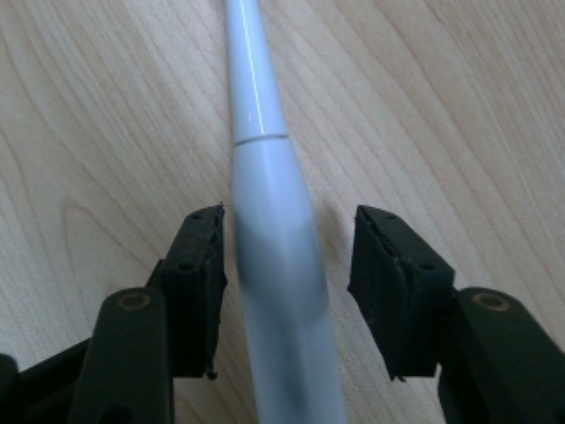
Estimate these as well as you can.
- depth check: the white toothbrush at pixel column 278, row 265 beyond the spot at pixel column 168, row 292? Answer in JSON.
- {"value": true}
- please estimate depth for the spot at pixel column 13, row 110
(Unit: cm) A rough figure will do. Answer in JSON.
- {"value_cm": 11}
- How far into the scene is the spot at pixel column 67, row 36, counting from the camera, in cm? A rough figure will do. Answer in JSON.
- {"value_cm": 11}
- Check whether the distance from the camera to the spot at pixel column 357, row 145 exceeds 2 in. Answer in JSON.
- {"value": true}
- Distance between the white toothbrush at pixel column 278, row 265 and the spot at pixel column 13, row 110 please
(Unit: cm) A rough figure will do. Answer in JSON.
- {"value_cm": 9}
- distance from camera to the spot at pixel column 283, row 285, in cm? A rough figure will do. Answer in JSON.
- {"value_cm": 9}
